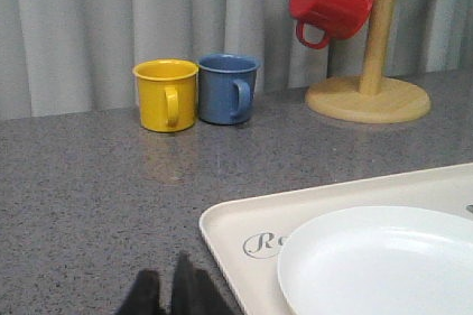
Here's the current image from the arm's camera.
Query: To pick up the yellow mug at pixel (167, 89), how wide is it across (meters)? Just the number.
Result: 0.065
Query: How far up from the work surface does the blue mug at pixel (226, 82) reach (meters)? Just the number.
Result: 0.067
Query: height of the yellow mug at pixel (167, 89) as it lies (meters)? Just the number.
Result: 0.068
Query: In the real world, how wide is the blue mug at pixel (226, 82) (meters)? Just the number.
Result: 0.068
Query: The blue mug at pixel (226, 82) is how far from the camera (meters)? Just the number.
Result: 0.633
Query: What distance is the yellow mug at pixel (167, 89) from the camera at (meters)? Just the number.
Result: 0.613
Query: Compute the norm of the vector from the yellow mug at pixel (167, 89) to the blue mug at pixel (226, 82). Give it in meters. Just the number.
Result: 0.072
